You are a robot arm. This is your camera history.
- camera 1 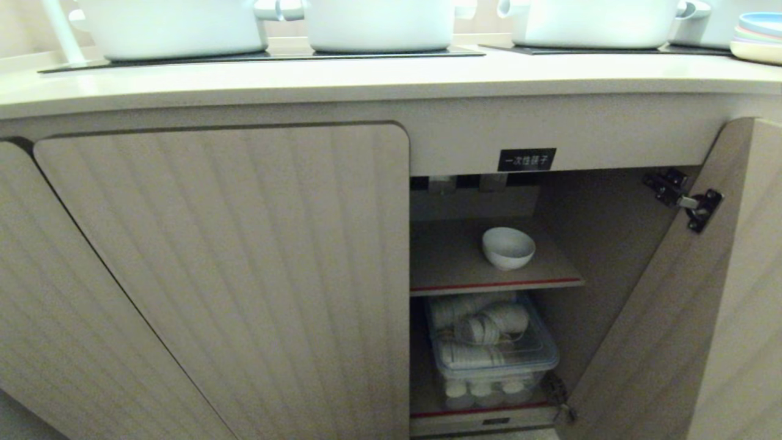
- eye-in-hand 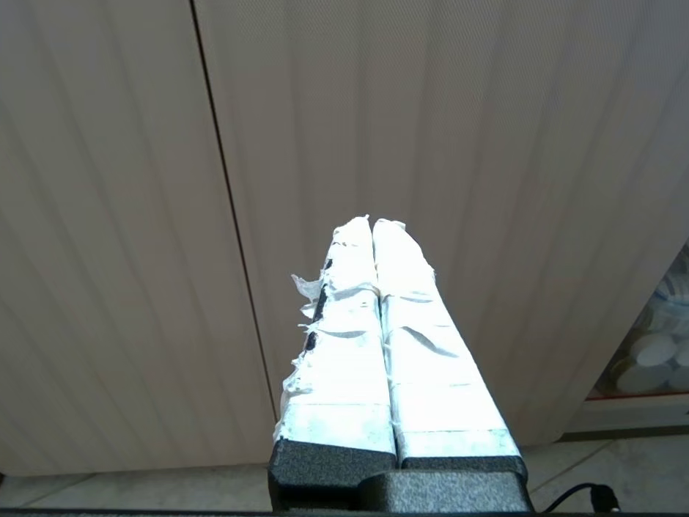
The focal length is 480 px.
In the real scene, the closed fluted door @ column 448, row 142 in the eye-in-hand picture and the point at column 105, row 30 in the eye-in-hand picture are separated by 245mm, point to point.
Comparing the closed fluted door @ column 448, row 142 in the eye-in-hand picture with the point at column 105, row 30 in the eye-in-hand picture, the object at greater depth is the closed fluted door @ column 448, row 142 in the eye-in-hand picture.
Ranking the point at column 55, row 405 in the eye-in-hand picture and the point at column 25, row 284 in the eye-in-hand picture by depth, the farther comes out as the point at column 55, row 405 in the eye-in-hand picture.
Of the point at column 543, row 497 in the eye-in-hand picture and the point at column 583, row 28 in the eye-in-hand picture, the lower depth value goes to the point at column 583, row 28 in the eye-in-hand picture.
